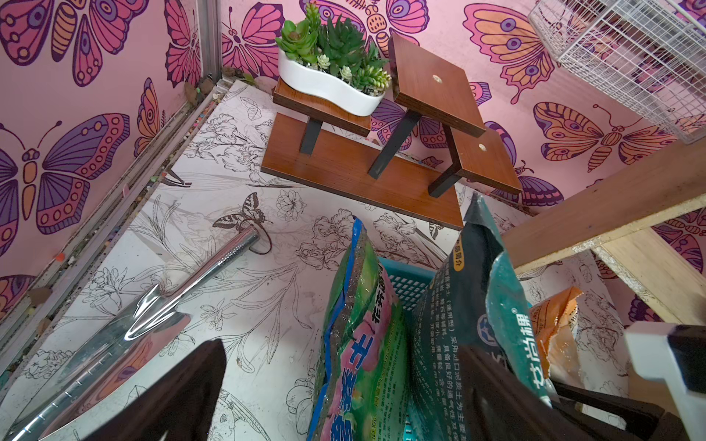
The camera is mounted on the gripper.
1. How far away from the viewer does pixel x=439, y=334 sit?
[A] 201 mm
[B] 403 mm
A
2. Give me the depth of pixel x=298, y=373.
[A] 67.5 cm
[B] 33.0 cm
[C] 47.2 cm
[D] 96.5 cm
B
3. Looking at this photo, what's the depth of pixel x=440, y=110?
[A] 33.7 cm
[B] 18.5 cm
A
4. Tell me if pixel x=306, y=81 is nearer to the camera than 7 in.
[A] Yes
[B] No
B
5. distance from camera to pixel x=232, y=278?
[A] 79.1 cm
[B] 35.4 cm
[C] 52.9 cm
B
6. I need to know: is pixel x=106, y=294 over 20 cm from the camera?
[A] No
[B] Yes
B
